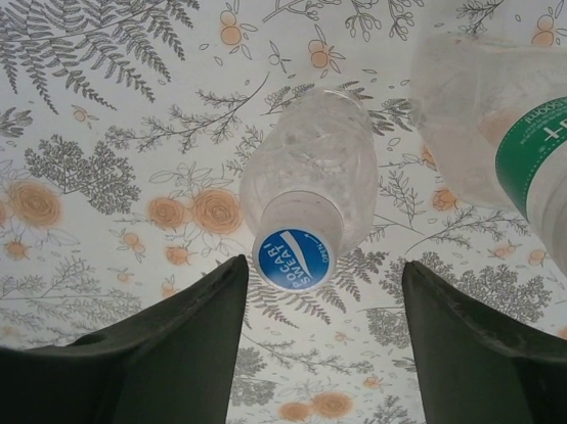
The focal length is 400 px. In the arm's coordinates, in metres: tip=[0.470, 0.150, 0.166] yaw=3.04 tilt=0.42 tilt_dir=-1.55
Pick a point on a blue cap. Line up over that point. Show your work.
Blue cap: at (295, 258)
Where the gripper would land: (324, 266)
Offset right in the picture ≈ -0.009 m
Offset up in the picture ≈ 0.010 m
Picture right, in the arm's axes = (cos(yaw), sin(yaw)) = (cos(3.04), sin(3.04)) = (-0.995, 0.101)
Picture up, in the arm's axes = (-sin(yaw), cos(yaw)) = (-0.101, -0.995)
Move = offset right * picture right + offset up * picture up = -0.009 * (-0.995, 0.101) + 0.010 * (-0.101, -0.995) = (0.008, -0.011) m
Target = tip + move = (0.470, 0.150) + (0.008, -0.011) = (0.478, 0.139) m
Length of the move = sqrt(0.008^2 + (-0.011)^2) = 0.014 m
Already lined up (within 0.02 m)? 0.014 < 0.02, so yes
